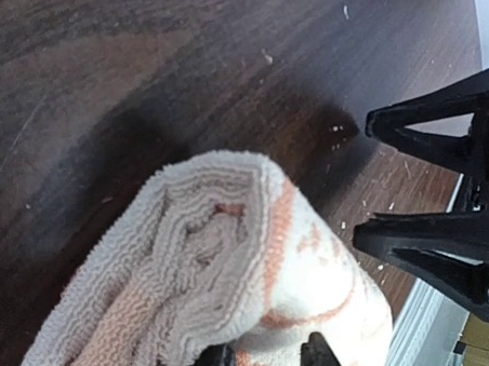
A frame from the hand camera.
From the tips of the fingers, how far is it to the towel at <219, 256>?
3.6 centimeters.

